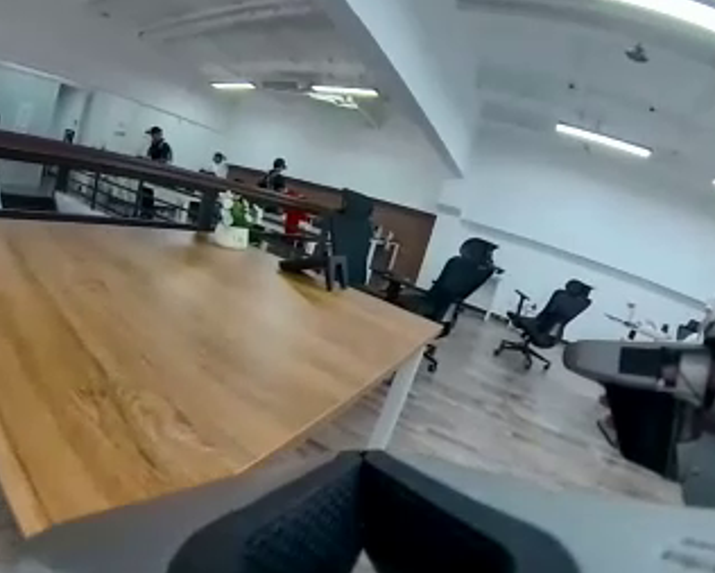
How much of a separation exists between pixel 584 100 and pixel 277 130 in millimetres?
5141

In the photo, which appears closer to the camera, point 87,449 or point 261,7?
point 87,449

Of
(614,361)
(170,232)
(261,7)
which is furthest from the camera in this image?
(261,7)

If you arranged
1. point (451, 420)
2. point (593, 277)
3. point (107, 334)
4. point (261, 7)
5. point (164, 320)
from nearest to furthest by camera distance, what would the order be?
point (107, 334) < point (164, 320) < point (451, 420) < point (261, 7) < point (593, 277)

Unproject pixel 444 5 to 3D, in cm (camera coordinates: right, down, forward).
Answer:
(79.4, -252.1, 249.3)

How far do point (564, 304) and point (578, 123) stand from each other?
9.225 ft

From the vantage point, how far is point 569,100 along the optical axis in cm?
368.4

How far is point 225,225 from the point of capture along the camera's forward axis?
1.11 m

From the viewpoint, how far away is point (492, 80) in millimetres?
3953

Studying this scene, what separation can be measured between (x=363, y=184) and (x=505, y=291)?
9.323ft

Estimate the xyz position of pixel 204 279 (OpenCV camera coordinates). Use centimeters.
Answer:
(-34.5, -1.4, 73.2)

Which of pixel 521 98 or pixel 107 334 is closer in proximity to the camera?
pixel 107 334

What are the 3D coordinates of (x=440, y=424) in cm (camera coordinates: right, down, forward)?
(47.1, 78.9, 185.2)

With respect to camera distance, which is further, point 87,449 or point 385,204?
point 385,204

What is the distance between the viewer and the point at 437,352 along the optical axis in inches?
120.10

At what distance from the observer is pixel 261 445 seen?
0.32 metres

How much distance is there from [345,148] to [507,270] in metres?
3.35

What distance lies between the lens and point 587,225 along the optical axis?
4286mm

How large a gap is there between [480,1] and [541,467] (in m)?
3.84

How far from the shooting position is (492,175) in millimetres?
4789

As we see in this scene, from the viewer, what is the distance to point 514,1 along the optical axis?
2.45m

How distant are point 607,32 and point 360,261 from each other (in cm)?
302.6

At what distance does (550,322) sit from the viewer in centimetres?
316.7
